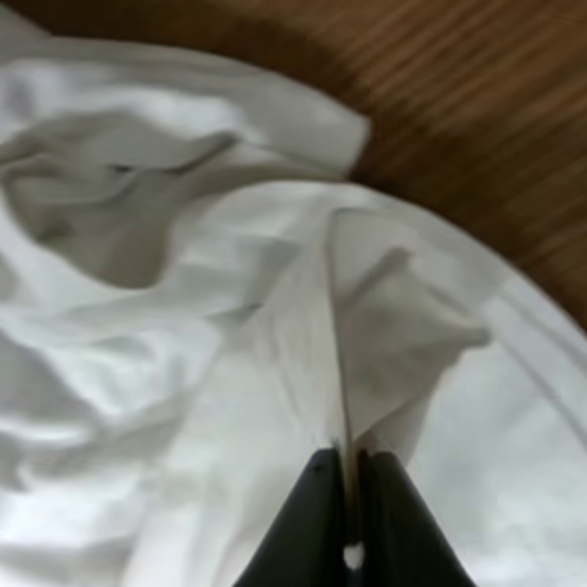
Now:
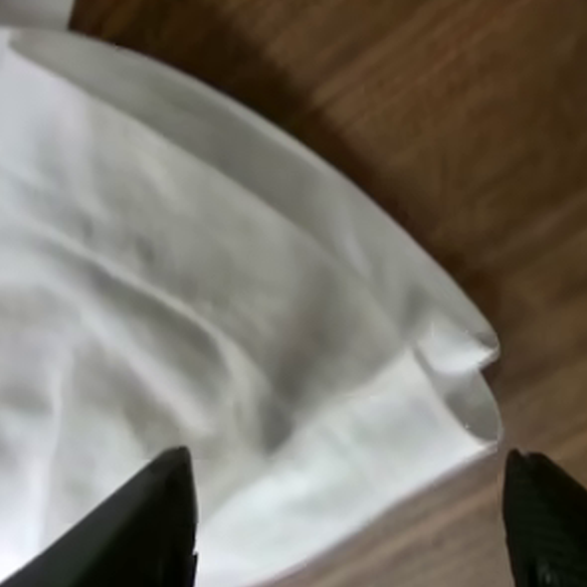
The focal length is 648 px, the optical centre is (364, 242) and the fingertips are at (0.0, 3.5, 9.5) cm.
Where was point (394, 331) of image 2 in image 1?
out of view
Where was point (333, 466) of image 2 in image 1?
[518, 560]
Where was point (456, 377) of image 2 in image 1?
out of view
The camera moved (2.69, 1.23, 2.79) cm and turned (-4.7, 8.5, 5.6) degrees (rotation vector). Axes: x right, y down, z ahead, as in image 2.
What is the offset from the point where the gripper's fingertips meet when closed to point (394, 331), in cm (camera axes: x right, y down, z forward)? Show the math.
Match in image 1: out of view, so can't triangulate
Estimated depth ≈ 12.4 cm
Right of the camera = (x - centre x) × depth / focal length = (394 - 364) × 12.4 / 648 = 0.6 cm
Down from the camera = (y - centre y) × depth / focal length = (331 - 242) × 12.4 / 648 = 1.7 cm
Offset = (right, down, depth) - fingertips = (0.6, 1.7, 12.4) - (0.0, 3.5, 9.5) = (0.6, -1.8, 2.9) cm
Would closing now pinch that exact spot? no
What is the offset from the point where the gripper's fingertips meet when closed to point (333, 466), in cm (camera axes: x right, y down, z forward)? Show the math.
Match in image 1: (518, 560)
Lens distortion: small
Corrected for the turn = (518, 560) rotated by (4.7, -8.5, -5.6) degrees = (442, 478)
Shift in x = 442 - 333 = 109 px
Pixels from centre = 442 - 364 = 78 px
Depth = (focal length × move right - pixels from centre × move ahead) / shift = (648 × 2.69 - 78 × 2.79) / 109 = (1743.12 - 217.62) / 109 = 1525.5 / 109 = 14.0 cm
Right of the camera = (x - centre x) × depth / focal length = (333 - 364) × 14.0 / 648 = -0.7 cm
Down from the camera = (y - centre y) × depth / focal length = (466 - 242) × 14.0 / 648 = 4.8 cm
Offset = (right, down, depth) - fingertips = (-0.7, 4.8, 14.0) - (0.0, 3.5, 9.5) = (-0.7, 1.3, 4.5) cm
Would closing now pinch that exact spot? no
